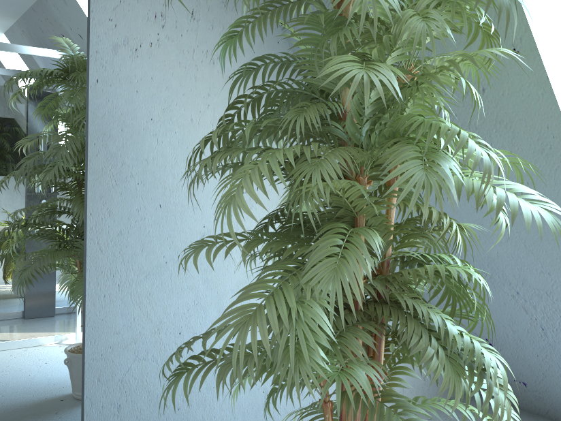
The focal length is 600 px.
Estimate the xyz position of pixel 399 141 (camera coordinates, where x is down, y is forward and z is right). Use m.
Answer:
(-0.16, 1.36, 0.27)

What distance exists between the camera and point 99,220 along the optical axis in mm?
2231

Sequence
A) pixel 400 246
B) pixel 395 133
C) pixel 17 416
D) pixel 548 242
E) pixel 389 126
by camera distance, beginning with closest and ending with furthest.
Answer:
1. pixel 395 133
2. pixel 389 126
3. pixel 400 246
4. pixel 17 416
5. pixel 548 242

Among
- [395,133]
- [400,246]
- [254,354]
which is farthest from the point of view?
[400,246]

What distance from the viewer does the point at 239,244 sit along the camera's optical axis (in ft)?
3.81

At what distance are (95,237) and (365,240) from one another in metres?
1.14

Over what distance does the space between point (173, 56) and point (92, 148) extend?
492mm

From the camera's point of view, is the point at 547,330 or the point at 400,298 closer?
the point at 400,298

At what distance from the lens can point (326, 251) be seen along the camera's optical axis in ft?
4.20

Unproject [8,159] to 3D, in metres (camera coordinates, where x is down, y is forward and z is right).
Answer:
(-0.18, 2.05, -0.93)

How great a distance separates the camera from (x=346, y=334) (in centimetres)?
136

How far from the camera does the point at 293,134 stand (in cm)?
152

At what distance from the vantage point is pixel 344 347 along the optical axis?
132 centimetres

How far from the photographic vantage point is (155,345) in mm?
2383

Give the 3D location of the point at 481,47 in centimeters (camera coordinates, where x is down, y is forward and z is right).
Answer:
(-44, 161, 54)

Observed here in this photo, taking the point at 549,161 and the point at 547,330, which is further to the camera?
the point at 547,330

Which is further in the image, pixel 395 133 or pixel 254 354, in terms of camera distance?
pixel 395 133

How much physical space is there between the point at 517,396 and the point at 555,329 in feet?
2.40

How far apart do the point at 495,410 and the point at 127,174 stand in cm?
152

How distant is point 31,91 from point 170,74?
0.53 m

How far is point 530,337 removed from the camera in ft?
9.28

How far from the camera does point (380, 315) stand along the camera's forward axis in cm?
145

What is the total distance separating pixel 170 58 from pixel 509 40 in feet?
4.10
